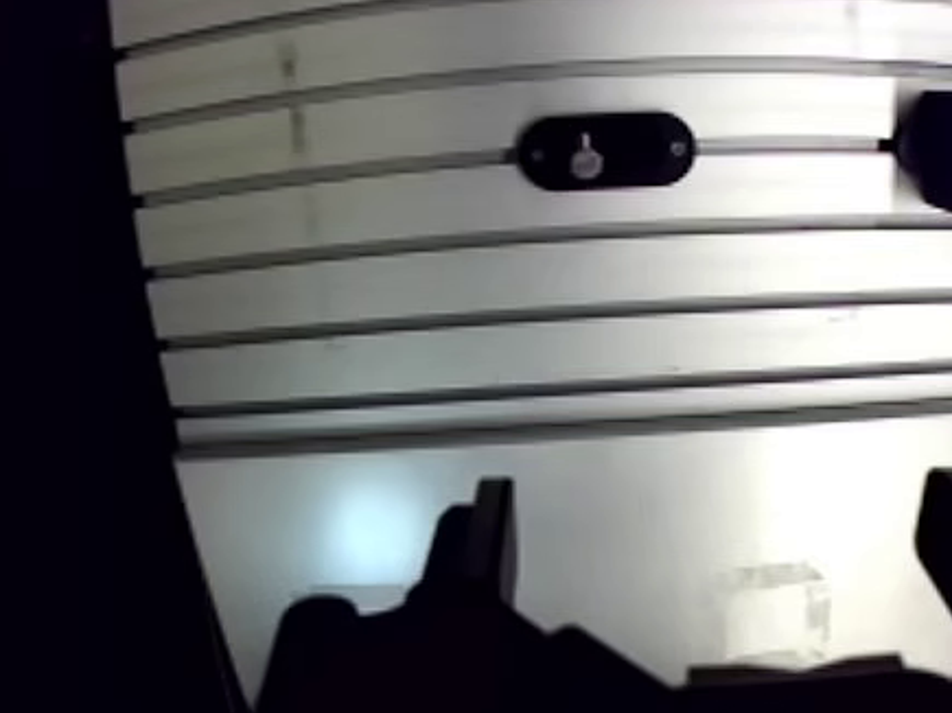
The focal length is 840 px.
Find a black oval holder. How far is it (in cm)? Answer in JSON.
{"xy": [646, 149], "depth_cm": 47.5}
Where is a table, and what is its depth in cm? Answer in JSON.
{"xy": [635, 340], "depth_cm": 52.8}
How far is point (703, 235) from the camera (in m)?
0.506
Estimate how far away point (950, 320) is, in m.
0.527
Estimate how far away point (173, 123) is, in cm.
47.7
